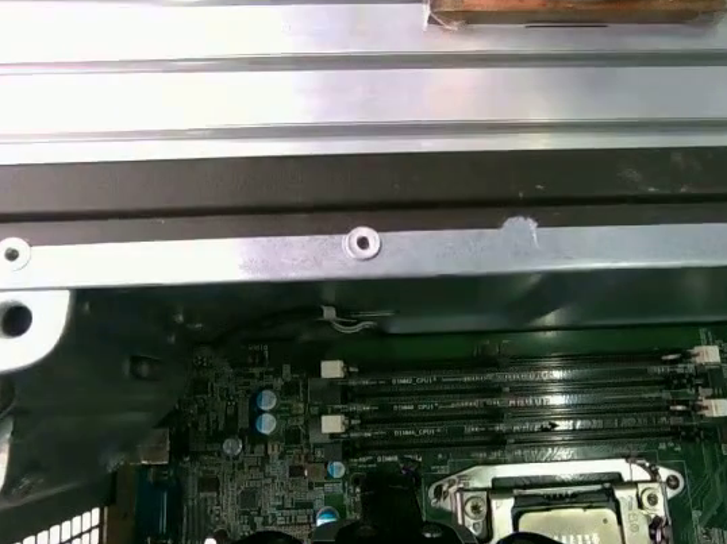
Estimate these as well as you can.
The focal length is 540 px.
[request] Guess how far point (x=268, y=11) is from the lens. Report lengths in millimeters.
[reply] Point (x=268, y=11) sits about 284 millimeters away.
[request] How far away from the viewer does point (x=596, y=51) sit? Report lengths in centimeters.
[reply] About 28.8 centimeters from the camera.
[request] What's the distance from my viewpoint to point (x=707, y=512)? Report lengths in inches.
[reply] It's 8.4 inches away.
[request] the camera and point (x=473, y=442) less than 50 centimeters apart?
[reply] Yes.
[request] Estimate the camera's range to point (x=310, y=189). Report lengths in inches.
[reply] Somewhere near 3.1 inches.
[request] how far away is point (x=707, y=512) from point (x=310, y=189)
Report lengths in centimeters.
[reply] About 22.8 centimeters apart.
